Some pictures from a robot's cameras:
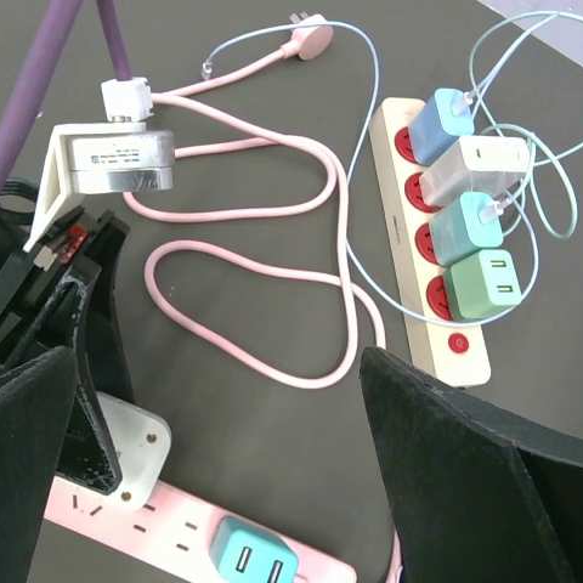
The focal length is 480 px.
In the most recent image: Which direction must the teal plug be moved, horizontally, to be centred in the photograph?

Left.

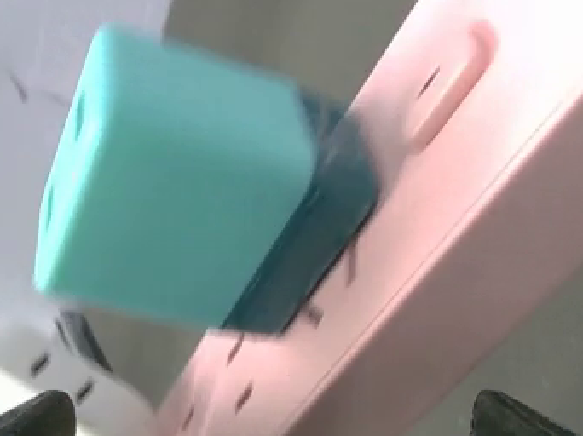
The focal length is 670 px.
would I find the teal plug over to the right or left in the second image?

Left.

